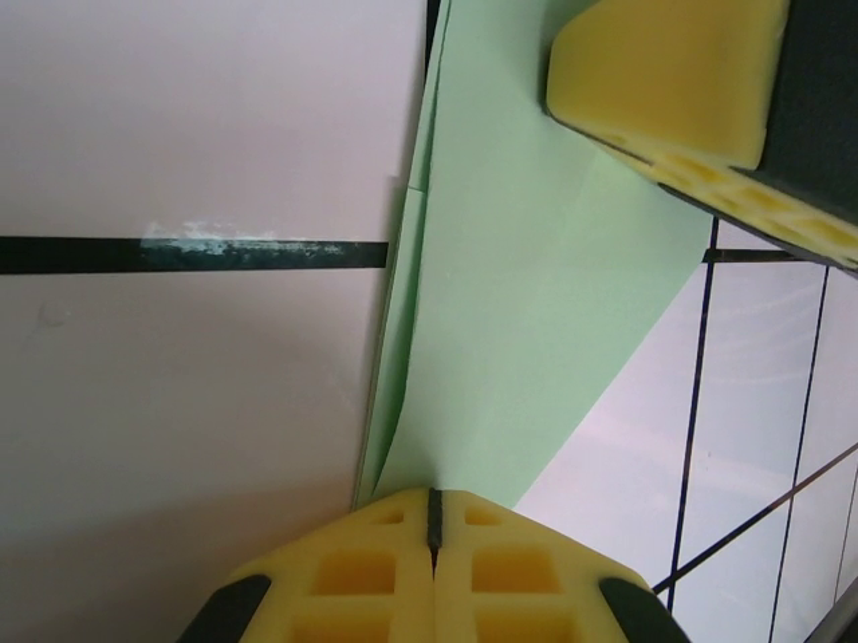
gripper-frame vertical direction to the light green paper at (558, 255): Up.
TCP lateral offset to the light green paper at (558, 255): Right by 2.5 cm.
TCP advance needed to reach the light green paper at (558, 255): 3.4 cm.
